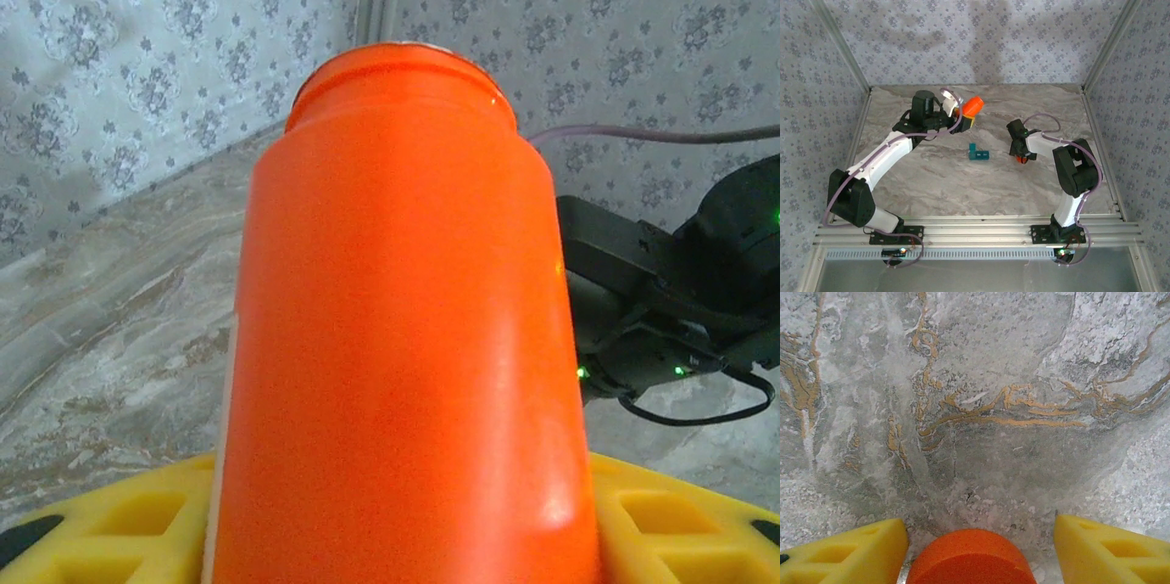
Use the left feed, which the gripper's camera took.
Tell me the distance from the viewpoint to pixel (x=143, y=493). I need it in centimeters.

roughly 6.6 centimeters

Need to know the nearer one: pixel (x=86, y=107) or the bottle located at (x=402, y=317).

the bottle located at (x=402, y=317)

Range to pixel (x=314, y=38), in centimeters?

roughly 65.0 centimeters

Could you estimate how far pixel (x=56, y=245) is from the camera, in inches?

roughly 17.8 inches

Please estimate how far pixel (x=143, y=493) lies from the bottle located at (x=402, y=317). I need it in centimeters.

roughly 4.5 centimeters

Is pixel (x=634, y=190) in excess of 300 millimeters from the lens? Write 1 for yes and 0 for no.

1

